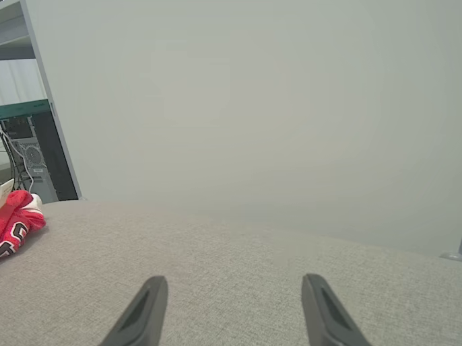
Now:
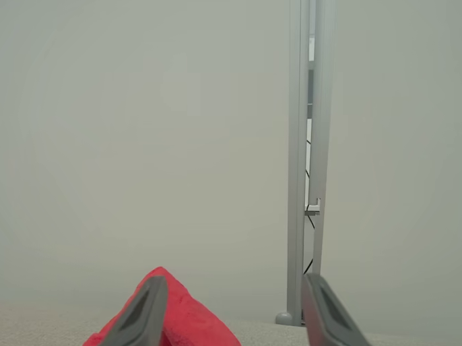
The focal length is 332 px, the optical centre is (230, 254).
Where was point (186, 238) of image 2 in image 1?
[325, 138]
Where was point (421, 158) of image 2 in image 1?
out of view
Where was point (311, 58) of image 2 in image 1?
out of view
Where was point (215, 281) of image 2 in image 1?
[360, 199]
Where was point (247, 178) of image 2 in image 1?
[436, 36]
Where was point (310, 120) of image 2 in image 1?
out of view
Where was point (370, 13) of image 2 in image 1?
out of view
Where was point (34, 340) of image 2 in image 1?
[131, 243]
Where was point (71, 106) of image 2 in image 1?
out of view
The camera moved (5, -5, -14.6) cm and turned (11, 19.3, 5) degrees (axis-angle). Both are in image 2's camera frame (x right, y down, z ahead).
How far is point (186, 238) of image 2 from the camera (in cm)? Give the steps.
Same point in image 1: (325, 138)
Lens distortion: small
With the camera's turn undone = (325, 138) rotated by (-11, -19.3, -5) degrees = (202, 206)
Disparity in y = 206 − 238 = -32 px
Pixels from centre = 206 − 254 = -48 px
Depth = (focal length × move down − pixels from centre × move ahead) ÷ disparity = (332 × (-5) − (-48) × (-14.6)) ÷ (-32) = (-1660 − 700.8) ÷ (-32) = -2360.8 ÷ (-32) = 73.8 cm
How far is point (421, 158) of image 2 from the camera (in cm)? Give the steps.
Same point in image 1: out of view, so can't triangulate
Depth by eye ≈ 59.7 cm
